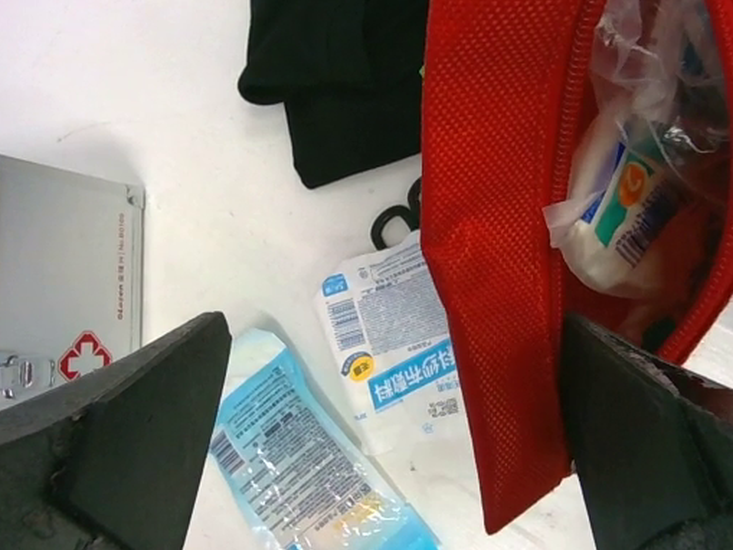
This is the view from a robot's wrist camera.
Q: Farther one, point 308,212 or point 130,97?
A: point 130,97
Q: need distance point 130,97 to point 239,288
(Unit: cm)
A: 18.2 centimeters
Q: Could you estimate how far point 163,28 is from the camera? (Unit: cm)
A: 42.4 centimeters
